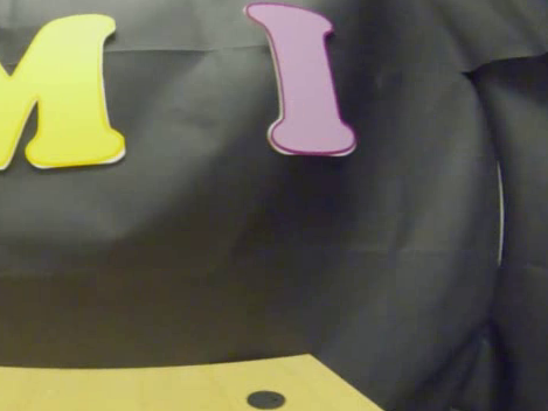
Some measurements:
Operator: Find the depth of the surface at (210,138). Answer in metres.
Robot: 0.542 m.
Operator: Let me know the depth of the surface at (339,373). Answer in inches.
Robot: 24.8 in.
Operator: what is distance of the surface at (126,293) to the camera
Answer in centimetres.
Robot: 50.4 cm.
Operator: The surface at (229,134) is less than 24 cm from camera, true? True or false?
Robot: False.
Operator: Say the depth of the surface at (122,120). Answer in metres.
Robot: 0.513 m.
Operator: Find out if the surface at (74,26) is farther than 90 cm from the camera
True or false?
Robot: False.
